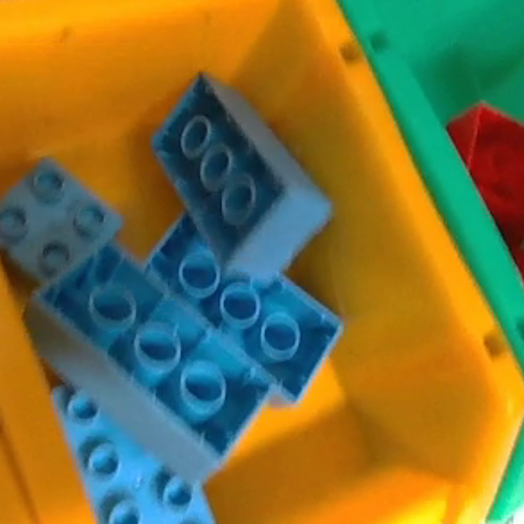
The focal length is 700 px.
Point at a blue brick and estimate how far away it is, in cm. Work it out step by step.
Location: (256, 208)
Edges: (190, 215), (280, 142)
Size in pixels = sqrt((280 - 190)^2 + (215 - 142)^2) = 116 px
True size: about 3.5 cm
Distance = focal length * true size / size in pixels = 700 * 3.5 / 116 = 21.1 cm
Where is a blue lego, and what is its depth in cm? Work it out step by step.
Location: (279, 324)
Edges: (157, 245), (319, 367)
Size in pixels = sqrt((319 - 157)^2 + (367 - 245)^2) = 203 px
True size: about 6.3 cm
Distance = focal length * true size / size in pixels = 700 * 6.3 / 203 = 21.7 cm
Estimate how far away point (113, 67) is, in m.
0.195
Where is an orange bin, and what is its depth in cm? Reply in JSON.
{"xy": [367, 476], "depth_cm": 23.5}
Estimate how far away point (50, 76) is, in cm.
18.6
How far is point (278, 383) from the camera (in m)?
0.215
